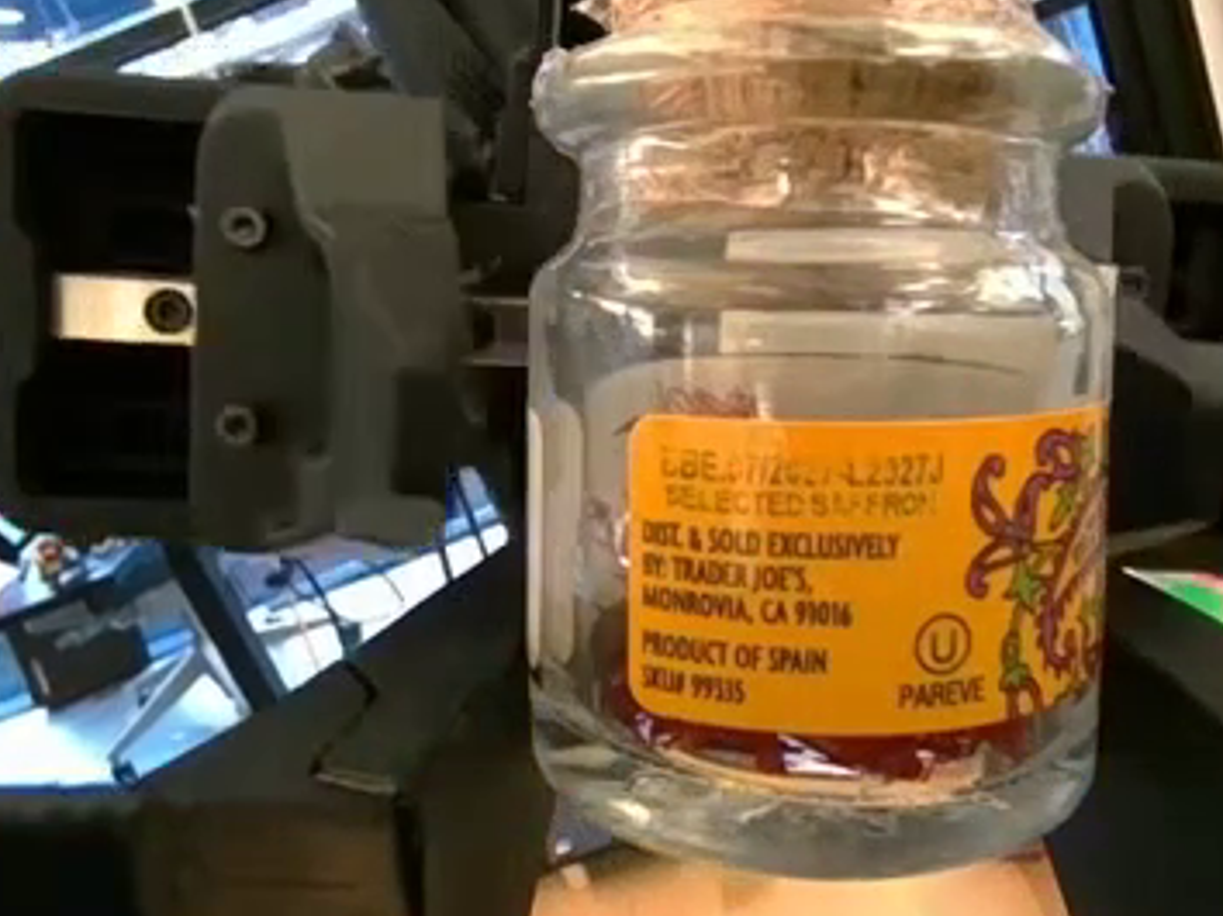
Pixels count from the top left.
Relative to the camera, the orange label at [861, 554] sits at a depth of 0.065 m.
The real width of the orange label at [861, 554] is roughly 0.018 m.
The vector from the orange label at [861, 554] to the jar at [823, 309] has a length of 0.014 m.
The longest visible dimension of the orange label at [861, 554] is 0.031 m.
